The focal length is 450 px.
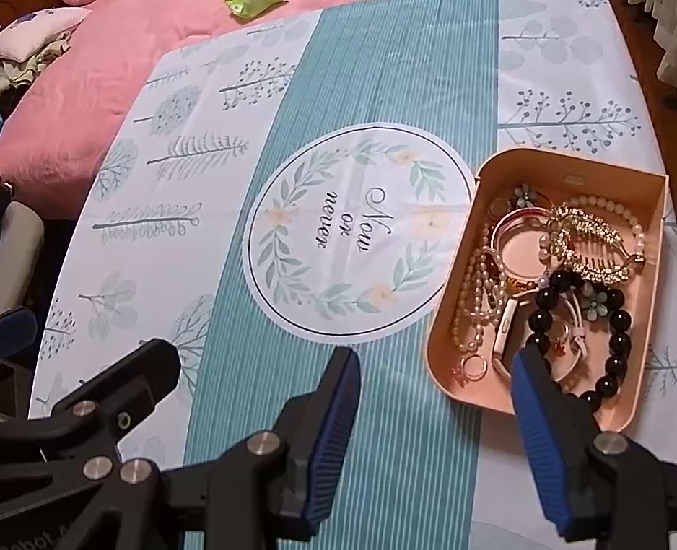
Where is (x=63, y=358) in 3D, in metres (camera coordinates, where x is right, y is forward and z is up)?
(-0.324, 0.435, -0.099)

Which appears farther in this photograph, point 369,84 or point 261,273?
point 369,84

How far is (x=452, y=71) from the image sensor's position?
38.8 centimetres

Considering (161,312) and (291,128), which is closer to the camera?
(161,312)

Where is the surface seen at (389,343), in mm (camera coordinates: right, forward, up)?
(35, 307, -49)

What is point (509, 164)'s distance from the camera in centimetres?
28.6

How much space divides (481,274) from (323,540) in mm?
219

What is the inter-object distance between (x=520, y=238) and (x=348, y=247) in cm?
13.3

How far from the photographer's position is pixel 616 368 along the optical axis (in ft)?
0.753

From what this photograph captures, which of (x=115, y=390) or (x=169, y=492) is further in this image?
(x=115, y=390)

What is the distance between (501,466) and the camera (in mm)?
247

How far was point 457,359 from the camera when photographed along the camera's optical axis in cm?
28.1

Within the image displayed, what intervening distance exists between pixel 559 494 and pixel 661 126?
128.2 cm

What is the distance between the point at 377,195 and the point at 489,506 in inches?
9.87

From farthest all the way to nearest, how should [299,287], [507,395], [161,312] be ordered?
[161,312] → [299,287] → [507,395]

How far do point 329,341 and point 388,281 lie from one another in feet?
0.205

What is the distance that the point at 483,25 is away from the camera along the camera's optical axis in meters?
0.402

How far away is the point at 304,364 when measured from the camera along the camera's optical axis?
325mm

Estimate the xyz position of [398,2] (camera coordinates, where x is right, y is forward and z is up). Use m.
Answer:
(0.060, 0.468, 0.335)

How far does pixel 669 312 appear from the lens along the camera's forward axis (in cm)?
23.7

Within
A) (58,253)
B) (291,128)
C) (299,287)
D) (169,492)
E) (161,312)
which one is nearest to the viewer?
(169,492)

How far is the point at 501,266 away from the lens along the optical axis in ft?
0.912

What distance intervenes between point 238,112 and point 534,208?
0.345m
